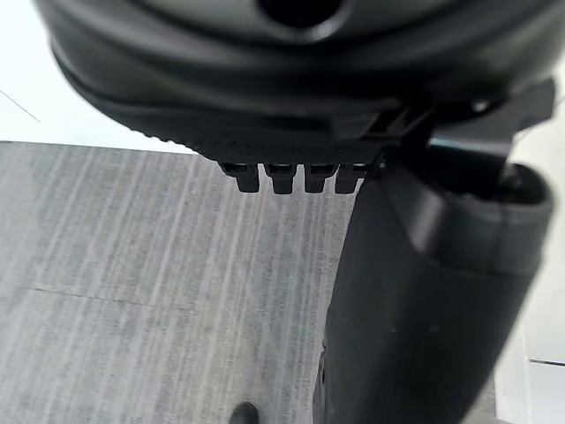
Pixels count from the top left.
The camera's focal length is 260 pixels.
Input: How far from the camera would you say the spot at pixel (239,253) is, in millimetres?
Output: 633
Input: Give me the range from the camera to the spot at pixel (187,143). In millimetres, please.
Output: 65
Input: What's the spatial distance between the spot at pixel (204,91) and the spot at pixel (239,253), in millimetres?
Output: 600
Input: From where this photo was taken, how far away is the spot at pixel (204,91), in millimetres?
Output: 52
